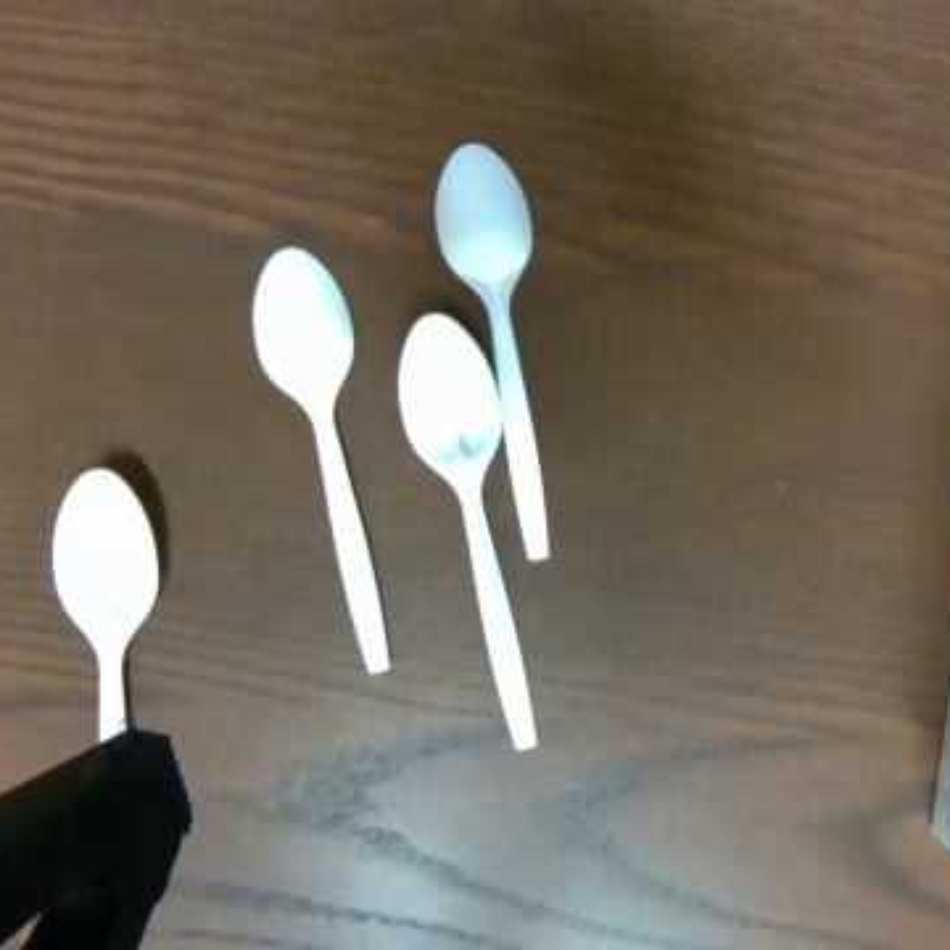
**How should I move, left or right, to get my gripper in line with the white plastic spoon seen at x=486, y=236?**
Left.

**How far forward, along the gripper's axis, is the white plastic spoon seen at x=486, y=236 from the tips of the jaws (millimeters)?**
About 273 mm.

